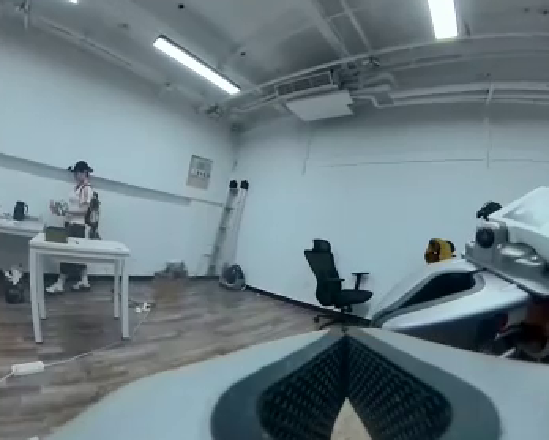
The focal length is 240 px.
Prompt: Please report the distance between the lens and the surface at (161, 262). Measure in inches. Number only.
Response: 163.7

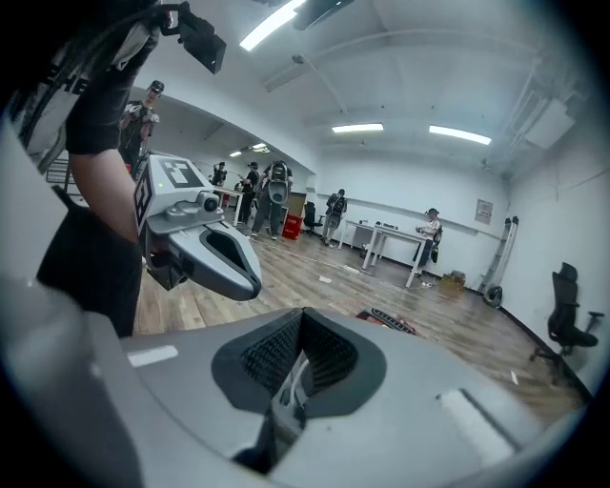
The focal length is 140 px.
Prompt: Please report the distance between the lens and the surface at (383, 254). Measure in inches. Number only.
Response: 147.8

